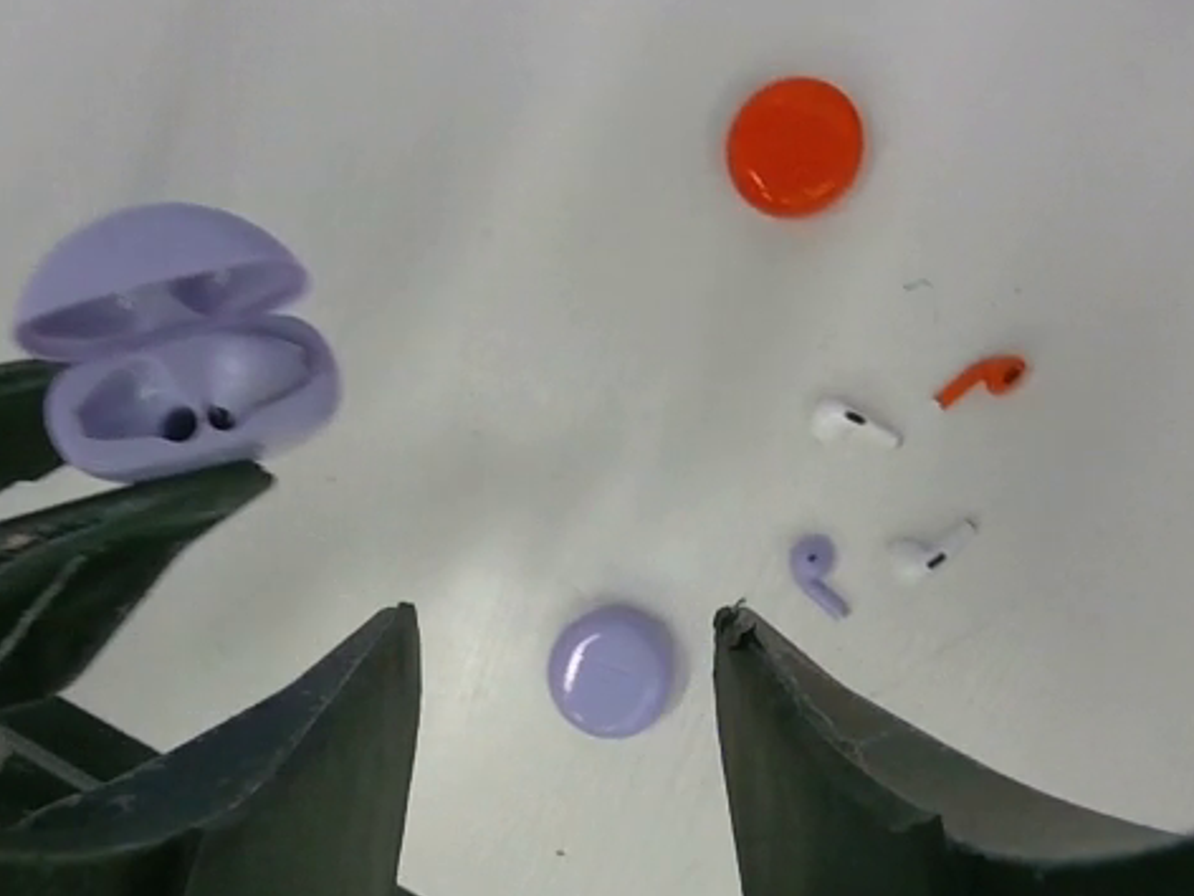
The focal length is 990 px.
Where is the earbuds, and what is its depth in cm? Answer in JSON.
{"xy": [815, 573], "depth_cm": 37.0}
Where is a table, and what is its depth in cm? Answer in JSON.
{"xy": [403, 107], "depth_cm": 40.1}
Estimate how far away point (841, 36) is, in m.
0.361
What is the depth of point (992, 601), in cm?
35.8
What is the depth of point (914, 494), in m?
0.363
